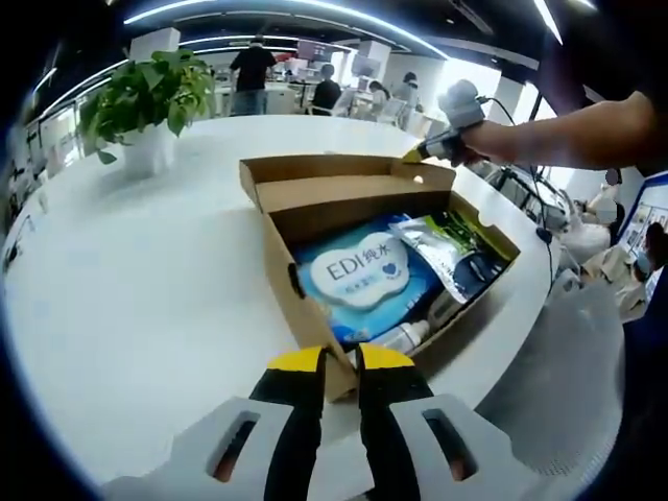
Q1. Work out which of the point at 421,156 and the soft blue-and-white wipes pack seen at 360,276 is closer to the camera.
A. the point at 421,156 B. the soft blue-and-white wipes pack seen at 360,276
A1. B.

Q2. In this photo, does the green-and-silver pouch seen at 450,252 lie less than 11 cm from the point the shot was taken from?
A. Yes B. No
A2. B.

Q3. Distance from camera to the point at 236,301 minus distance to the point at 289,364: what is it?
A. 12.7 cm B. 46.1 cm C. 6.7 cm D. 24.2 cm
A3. A.

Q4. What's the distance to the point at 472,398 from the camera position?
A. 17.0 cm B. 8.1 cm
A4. A.

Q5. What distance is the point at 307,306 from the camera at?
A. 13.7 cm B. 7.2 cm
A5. A.

